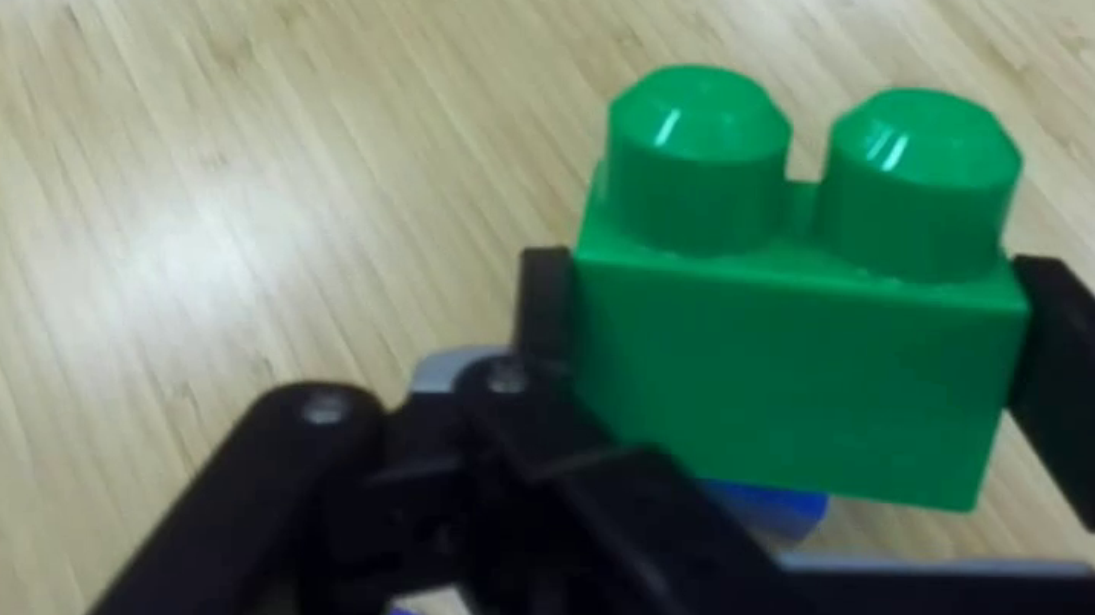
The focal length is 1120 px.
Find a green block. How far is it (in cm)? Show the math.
Location: (799, 312)
Endpoints: (575, 254), (1027, 311)
Apparent size = √((1027 − 575)² + (311 − 254)²) = 456 px
Actual size ≈ 6.0 cm
Distance from the camera = focal length × actual size ÷ apparent size = 1120 × 6.0 ÷ 456 = 14.7 cm
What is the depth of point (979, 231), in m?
0.148
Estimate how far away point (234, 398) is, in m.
0.330
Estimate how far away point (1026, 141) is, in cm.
36.0
